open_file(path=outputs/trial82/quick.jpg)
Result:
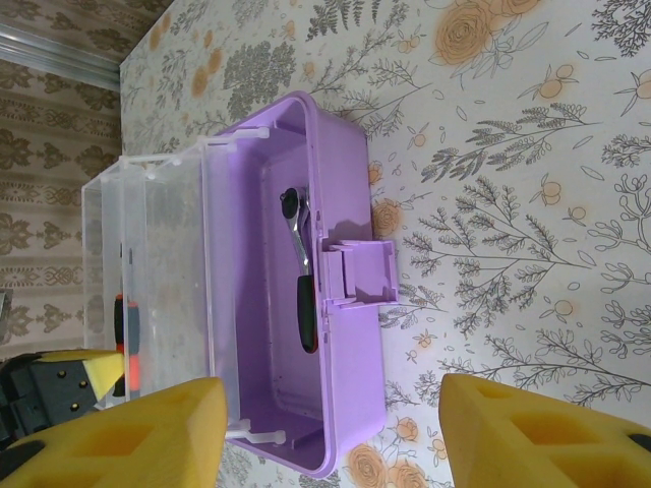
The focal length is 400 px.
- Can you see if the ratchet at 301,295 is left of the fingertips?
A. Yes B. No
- A.
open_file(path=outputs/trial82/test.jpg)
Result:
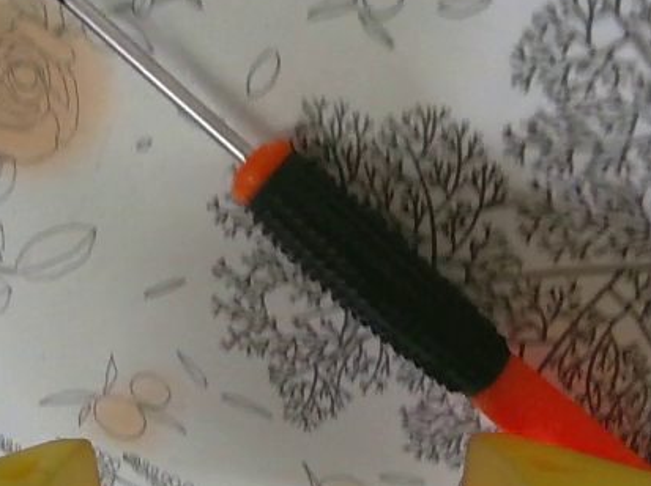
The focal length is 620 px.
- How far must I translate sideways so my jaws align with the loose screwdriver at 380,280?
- right by 0.6 in
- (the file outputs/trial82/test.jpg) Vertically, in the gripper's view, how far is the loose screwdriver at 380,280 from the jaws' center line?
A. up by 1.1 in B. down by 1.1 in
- A.
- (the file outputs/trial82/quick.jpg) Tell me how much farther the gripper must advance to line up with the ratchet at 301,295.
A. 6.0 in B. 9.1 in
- B.
